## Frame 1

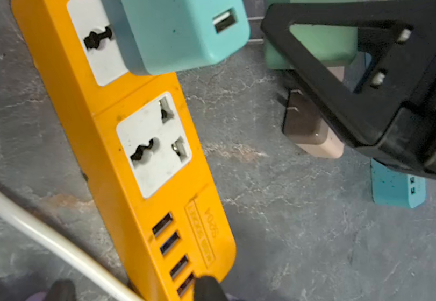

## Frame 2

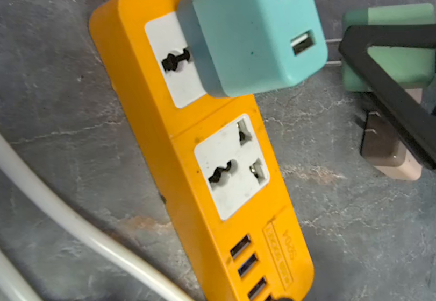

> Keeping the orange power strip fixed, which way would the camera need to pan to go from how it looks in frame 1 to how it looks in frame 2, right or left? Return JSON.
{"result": "left"}
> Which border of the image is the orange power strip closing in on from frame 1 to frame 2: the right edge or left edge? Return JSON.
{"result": "right edge"}
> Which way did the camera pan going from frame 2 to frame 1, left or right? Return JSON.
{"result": "right"}
